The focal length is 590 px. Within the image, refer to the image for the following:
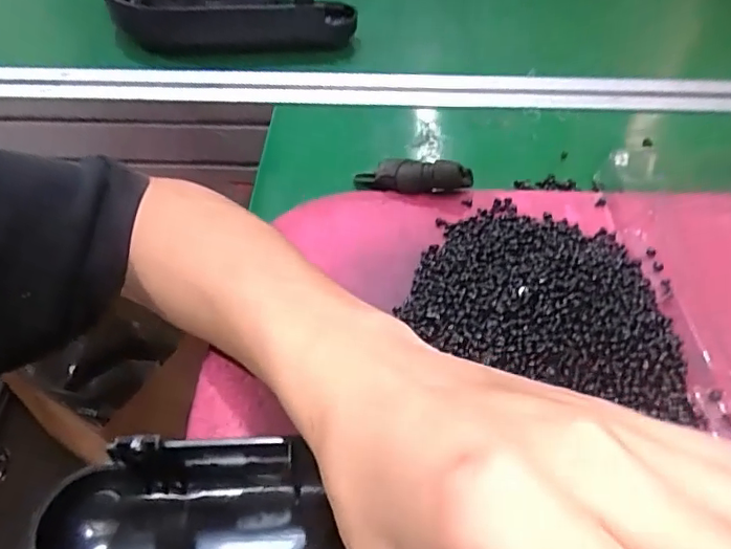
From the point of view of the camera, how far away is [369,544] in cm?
14.7

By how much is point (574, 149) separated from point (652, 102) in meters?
0.098

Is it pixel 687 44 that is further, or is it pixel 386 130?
pixel 687 44

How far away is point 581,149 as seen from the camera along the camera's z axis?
1.284ft

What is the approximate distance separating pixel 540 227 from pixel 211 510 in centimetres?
22.2

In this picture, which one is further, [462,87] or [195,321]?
[462,87]

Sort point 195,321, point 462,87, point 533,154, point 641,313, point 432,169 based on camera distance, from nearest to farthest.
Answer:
point 195,321
point 641,313
point 432,169
point 533,154
point 462,87

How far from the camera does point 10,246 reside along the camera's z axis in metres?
0.268

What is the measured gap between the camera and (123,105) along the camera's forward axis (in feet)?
1.511

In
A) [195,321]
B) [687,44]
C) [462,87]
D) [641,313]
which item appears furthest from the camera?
[687,44]

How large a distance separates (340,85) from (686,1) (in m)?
0.901

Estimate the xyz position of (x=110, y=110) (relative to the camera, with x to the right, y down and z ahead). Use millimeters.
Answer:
(-201, -129, 466)

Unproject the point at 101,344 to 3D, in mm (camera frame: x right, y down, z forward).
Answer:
(-484, 127, 1082)

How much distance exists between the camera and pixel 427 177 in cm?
35.1

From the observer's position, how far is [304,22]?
18.44 inches

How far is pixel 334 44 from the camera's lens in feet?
1.608

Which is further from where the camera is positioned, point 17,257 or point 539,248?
point 539,248

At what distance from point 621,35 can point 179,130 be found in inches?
36.95

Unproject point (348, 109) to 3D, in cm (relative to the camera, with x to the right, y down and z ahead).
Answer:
(-1.3, -12.1, 43.5)

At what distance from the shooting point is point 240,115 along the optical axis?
1.490 feet

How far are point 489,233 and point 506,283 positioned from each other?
0.150 ft

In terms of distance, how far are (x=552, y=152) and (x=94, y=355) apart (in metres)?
0.955

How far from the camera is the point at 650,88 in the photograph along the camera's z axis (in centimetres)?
44.7
